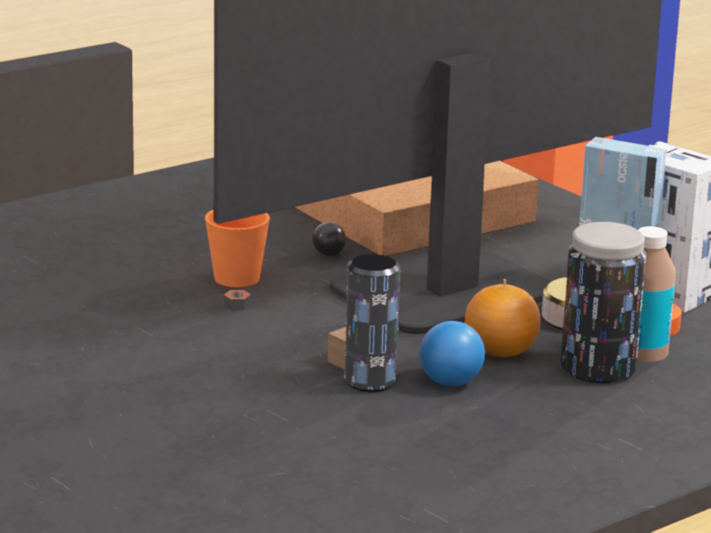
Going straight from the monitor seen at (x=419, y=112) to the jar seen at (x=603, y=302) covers 0.31m.
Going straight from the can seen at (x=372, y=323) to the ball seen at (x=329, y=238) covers 0.36m.
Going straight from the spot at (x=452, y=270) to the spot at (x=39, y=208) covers 0.57m.
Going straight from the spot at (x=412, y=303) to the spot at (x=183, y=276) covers 0.28m.
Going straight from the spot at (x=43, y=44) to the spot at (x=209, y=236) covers 4.05m.
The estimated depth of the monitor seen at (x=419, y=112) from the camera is 2.23m.
